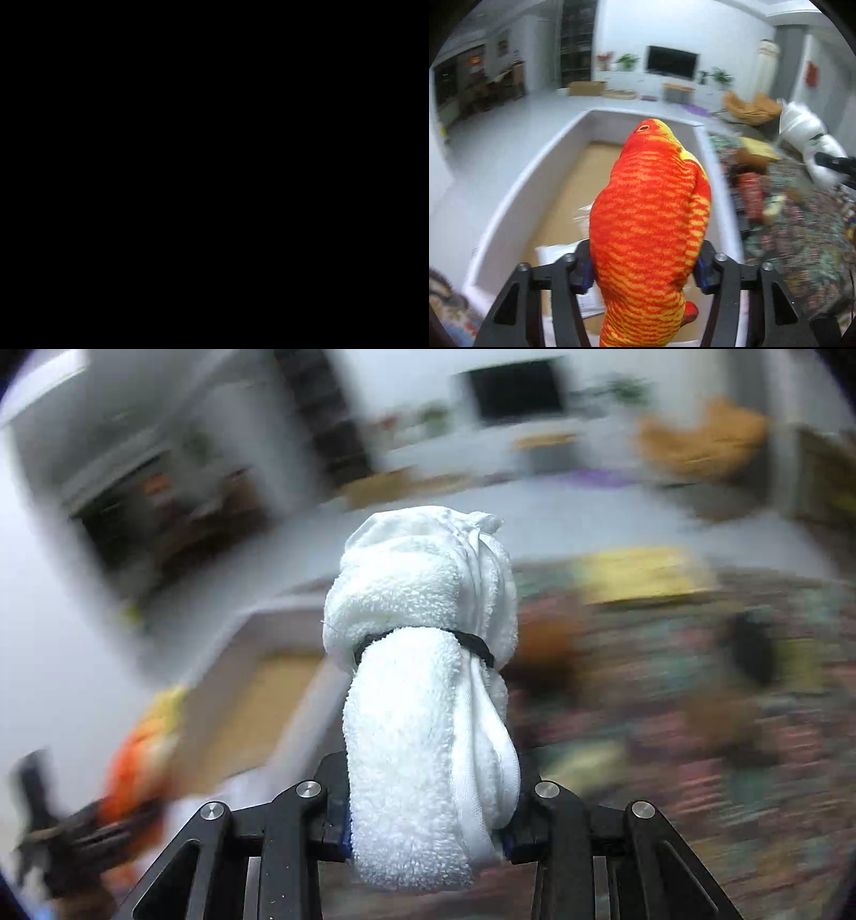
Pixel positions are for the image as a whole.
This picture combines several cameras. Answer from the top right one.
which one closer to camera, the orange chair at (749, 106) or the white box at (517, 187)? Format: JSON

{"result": "white box"}

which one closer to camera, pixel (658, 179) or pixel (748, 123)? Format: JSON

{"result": "pixel (658, 179)"}

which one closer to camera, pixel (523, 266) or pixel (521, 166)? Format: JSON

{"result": "pixel (523, 266)"}

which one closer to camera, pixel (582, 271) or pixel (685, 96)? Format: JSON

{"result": "pixel (582, 271)"}

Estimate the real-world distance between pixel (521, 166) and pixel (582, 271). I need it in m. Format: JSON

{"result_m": 1.573}

